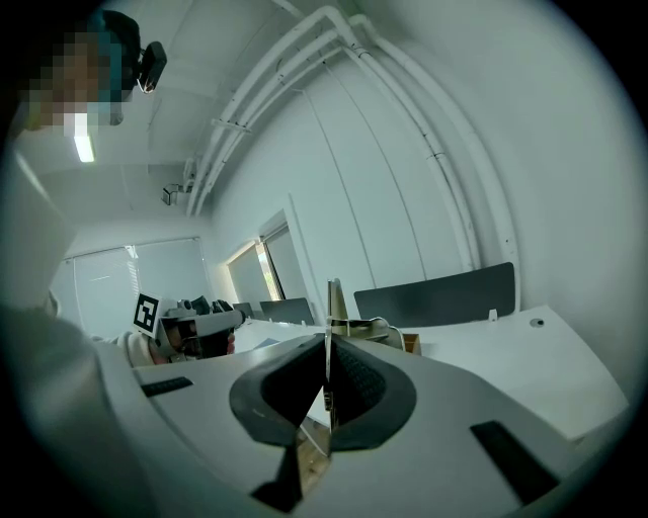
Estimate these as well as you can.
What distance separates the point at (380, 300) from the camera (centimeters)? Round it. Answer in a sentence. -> From where the picture was taken, the point at (380, 300) is about 81 cm away.
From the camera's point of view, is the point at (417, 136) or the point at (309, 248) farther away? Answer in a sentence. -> Depth comparison of the point at (309, 248) and the point at (417, 136): the farther is the point at (309, 248).
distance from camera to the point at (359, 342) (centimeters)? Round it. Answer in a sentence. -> The depth of the point at (359, 342) is 10 cm.
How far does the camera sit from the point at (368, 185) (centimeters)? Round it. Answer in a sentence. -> Measured from the camera, the point at (368, 185) is 84 cm away.
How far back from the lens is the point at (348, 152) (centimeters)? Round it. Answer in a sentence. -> The distance from the camera to the point at (348, 152) is 86 cm.
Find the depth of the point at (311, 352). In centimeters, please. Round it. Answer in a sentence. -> The distance between the camera and the point at (311, 352) comes out to 9 cm.
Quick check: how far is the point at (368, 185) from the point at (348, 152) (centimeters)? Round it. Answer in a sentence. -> Taking depth into account, the point at (368, 185) and the point at (348, 152) are 27 cm apart.
